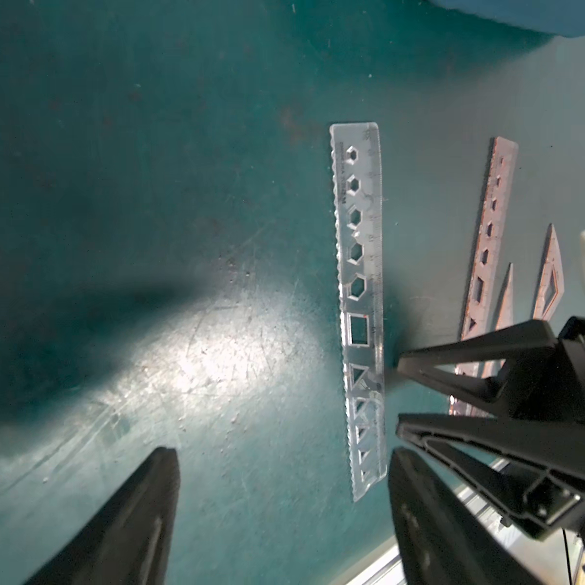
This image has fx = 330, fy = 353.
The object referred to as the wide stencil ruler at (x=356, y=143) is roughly 20.7 centimeters long.
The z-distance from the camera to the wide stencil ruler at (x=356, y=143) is 15.7 centimeters.
